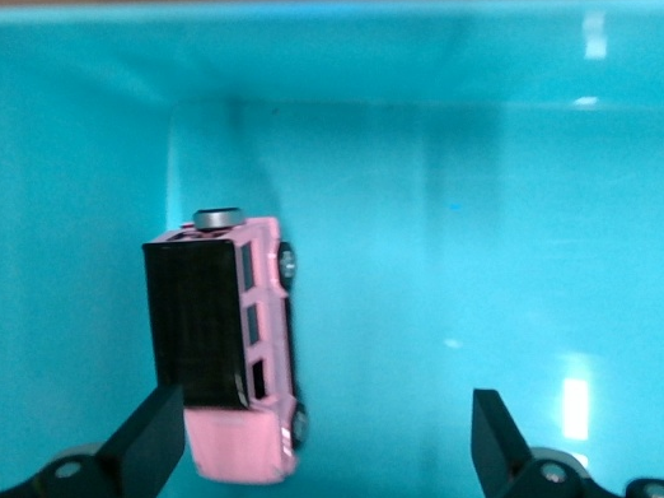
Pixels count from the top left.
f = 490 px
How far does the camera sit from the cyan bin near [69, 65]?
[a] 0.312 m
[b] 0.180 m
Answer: b
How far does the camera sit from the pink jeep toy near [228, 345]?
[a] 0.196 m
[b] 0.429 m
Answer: a
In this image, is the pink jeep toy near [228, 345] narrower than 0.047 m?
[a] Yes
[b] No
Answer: b
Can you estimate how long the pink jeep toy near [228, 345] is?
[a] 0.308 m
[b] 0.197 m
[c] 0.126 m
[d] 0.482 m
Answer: c
